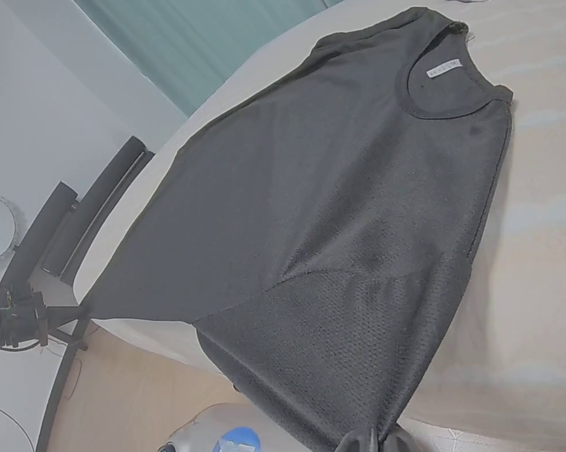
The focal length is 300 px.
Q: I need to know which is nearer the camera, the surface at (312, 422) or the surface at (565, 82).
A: The surface at (312, 422).
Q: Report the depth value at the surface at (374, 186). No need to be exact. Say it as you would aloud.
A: Nineteen centimetres.
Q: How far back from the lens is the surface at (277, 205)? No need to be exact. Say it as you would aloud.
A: Twenty-six centimetres.
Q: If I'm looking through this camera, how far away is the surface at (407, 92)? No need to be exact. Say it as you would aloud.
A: Twenty-three centimetres.
